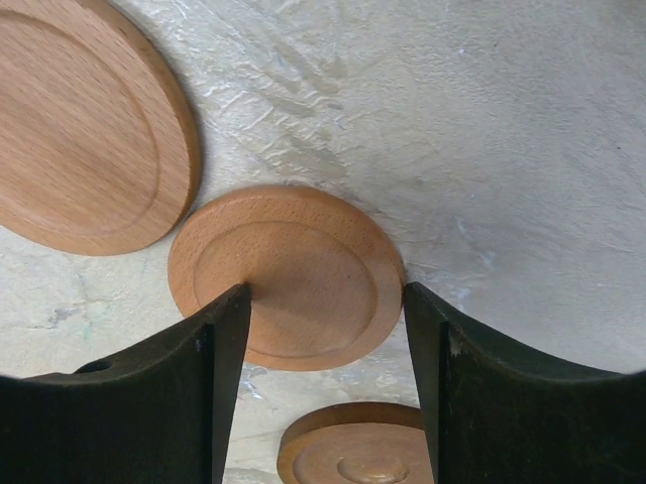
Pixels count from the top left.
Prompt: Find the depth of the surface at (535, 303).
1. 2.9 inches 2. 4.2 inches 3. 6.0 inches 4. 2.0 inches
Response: 3

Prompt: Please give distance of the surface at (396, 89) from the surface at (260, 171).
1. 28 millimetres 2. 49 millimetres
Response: 2

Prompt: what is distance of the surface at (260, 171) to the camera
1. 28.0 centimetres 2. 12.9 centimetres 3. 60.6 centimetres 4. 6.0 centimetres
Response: 2

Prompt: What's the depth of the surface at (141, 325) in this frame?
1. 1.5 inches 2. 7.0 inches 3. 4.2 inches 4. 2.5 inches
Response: 2

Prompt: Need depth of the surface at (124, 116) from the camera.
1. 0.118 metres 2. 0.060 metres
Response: 1

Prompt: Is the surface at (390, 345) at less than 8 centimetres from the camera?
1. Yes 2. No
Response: 2

